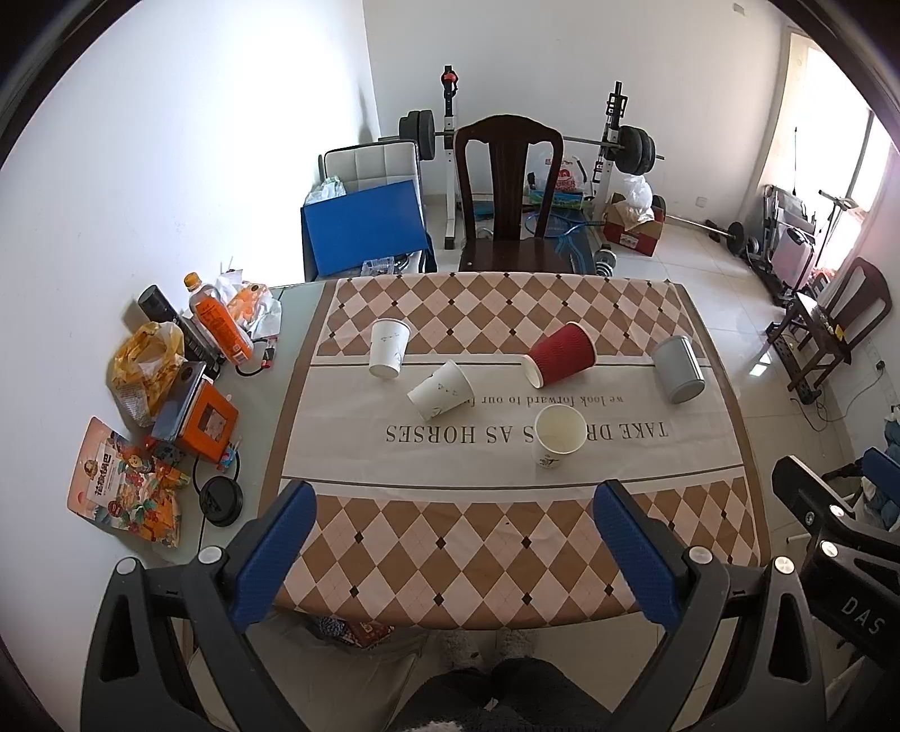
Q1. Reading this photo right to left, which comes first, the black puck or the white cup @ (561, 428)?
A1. the white cup

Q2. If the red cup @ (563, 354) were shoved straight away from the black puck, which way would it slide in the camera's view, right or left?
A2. right

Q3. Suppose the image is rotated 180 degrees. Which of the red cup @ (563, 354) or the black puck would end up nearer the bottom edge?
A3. the red cup

